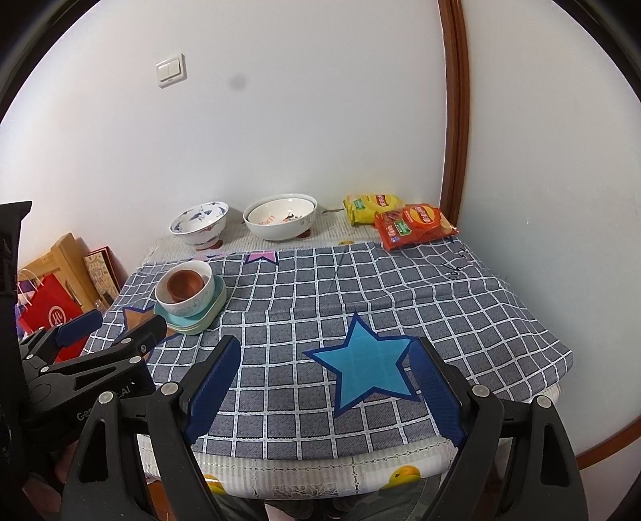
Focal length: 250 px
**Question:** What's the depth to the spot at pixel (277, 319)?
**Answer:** 40.5 centimeters

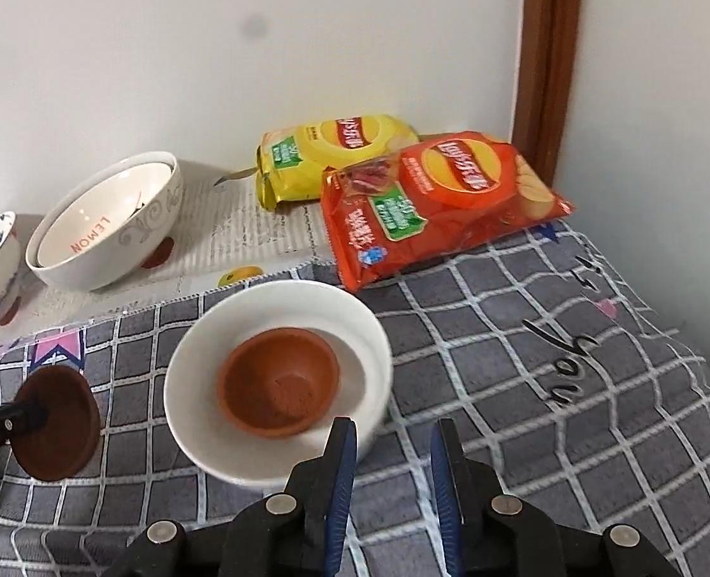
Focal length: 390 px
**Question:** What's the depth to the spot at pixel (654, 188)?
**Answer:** 32.7 centimeters

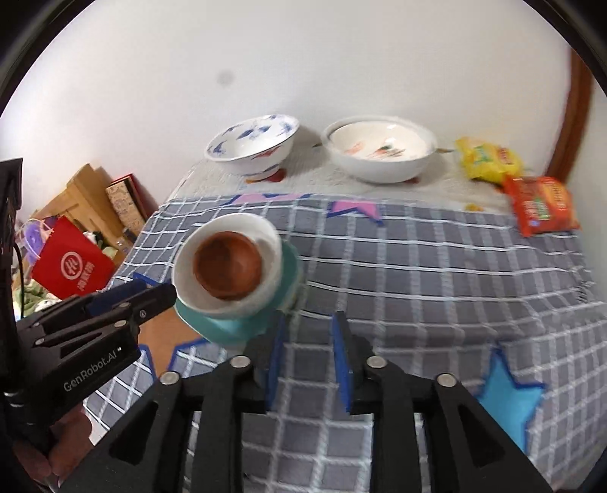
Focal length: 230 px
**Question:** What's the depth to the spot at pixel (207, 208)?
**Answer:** 38.3 centimeters

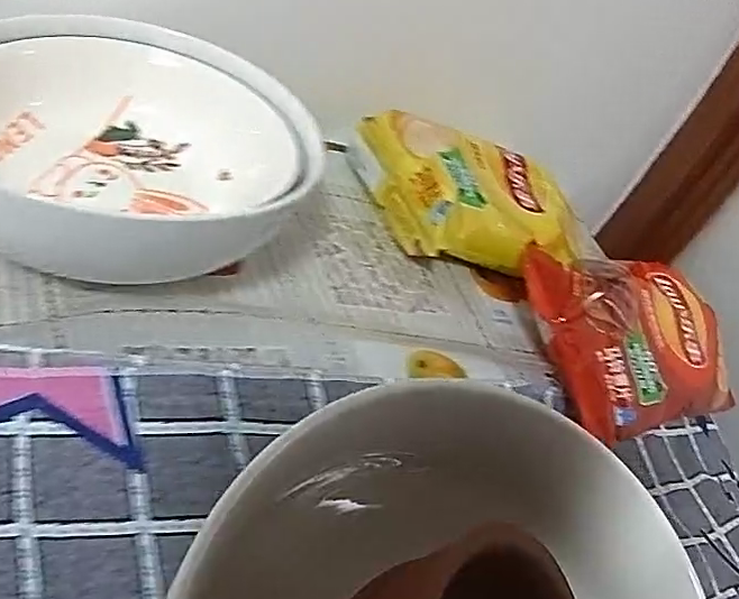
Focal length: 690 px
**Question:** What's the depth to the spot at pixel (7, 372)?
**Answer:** 22.6 centimeters

